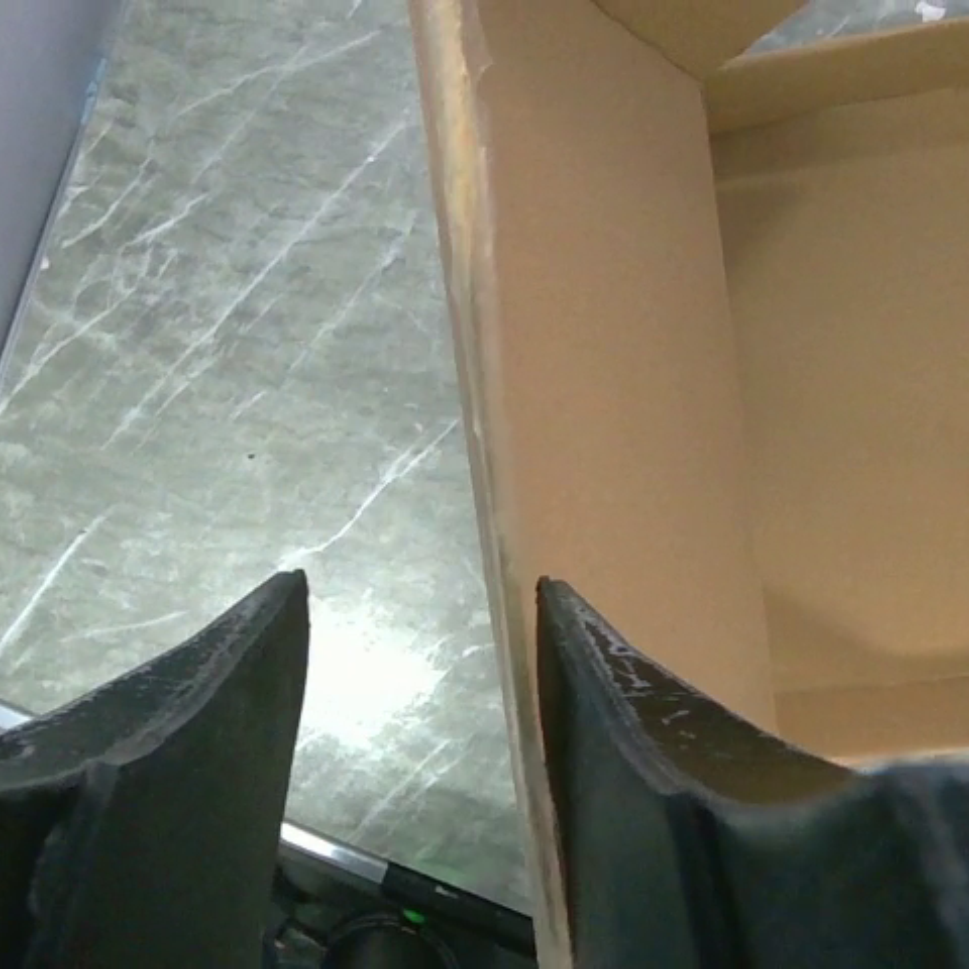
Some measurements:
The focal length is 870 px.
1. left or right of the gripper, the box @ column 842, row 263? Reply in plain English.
In this image, the box @ column 842, row 263 sits on the gripper's right.
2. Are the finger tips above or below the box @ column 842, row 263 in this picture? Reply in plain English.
The finger tips appear below the box @ column 842, row 263 in the picture.
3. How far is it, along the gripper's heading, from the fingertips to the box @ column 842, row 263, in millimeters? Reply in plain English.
Along where the gripper points, the separation between its tips and the box @ column 842, row 263 is 231mm.
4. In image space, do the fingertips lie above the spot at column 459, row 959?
Yes.
